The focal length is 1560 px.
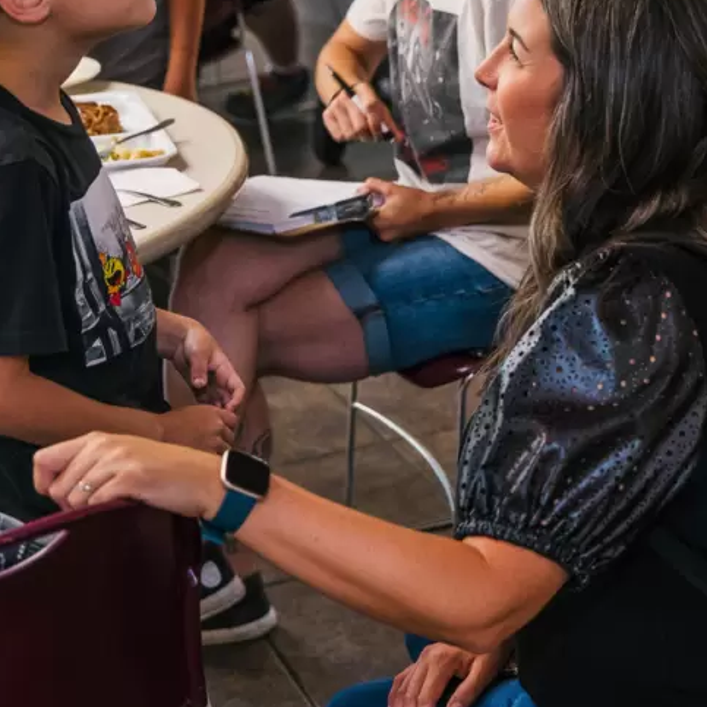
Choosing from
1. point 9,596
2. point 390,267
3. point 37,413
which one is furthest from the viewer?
point 390,267

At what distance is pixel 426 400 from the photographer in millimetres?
3243

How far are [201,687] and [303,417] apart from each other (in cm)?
191

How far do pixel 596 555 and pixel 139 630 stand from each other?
1.16 ft

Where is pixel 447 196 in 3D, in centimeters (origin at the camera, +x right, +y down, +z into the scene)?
(14, -23, 227)

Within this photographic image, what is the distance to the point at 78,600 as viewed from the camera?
1.13 meters

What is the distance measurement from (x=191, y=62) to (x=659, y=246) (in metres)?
2.10

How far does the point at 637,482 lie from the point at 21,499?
29.9 inches

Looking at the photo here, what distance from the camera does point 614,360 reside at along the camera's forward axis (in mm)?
1150

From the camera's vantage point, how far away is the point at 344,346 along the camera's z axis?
2250 millimetres

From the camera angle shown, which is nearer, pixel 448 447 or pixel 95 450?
pixel 95 450

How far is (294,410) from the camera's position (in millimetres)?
3257

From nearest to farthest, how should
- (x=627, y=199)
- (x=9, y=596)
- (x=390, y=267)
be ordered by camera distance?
(x=9, y=596), (x=627, y=199), (x=390, y=267)

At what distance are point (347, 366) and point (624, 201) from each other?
3.31ft

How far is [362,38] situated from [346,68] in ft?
0.23

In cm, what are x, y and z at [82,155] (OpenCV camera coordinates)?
(-28, -20, 161)

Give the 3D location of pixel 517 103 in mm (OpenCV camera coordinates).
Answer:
(145, -221, 1367)

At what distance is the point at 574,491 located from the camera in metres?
1.16

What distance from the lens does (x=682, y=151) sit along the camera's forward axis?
1.27m

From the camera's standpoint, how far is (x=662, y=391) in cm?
115

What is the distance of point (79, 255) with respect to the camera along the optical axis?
1560mm

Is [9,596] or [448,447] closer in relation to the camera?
[9,596]

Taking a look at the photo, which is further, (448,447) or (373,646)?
(448,447)
